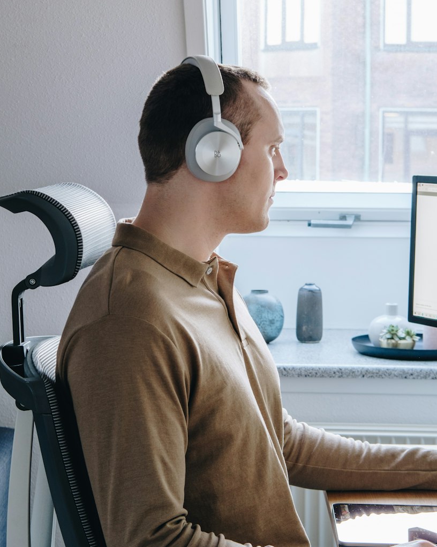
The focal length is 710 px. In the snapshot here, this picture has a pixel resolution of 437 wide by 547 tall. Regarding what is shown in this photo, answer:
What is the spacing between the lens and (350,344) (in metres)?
2.09

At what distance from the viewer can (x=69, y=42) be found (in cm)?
175

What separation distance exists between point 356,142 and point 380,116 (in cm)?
10

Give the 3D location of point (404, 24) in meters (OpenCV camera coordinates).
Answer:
(0.53, -0.71, 2.04)

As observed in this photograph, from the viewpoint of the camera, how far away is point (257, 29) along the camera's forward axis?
206 centimetres

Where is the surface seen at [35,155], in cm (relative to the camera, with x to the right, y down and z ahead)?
(-51, -33, 197)

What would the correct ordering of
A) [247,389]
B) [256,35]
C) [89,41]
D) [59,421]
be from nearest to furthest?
[59,421] < [247,389] < [89,41] < [256,35]

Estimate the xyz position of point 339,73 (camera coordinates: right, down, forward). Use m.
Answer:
(0.36, -0.59, 2.11)

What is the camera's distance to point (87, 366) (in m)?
0.87

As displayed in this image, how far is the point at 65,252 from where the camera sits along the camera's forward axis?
36.8 inches

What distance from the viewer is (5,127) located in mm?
1916

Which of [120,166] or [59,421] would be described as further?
[120,166]

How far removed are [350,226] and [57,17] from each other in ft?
3.41

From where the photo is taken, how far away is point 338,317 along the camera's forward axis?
88.3 inches

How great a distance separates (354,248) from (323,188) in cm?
22

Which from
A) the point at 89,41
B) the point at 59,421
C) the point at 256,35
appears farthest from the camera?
the point at 256,35

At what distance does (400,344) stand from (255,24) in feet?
3.27

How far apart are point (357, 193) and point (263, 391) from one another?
46.6 inches

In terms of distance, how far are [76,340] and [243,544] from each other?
39cm

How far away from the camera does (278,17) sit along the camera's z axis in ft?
6.72

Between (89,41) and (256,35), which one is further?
(256,35)

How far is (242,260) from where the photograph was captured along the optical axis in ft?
7.33

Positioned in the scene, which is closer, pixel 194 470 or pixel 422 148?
pixel 194 470
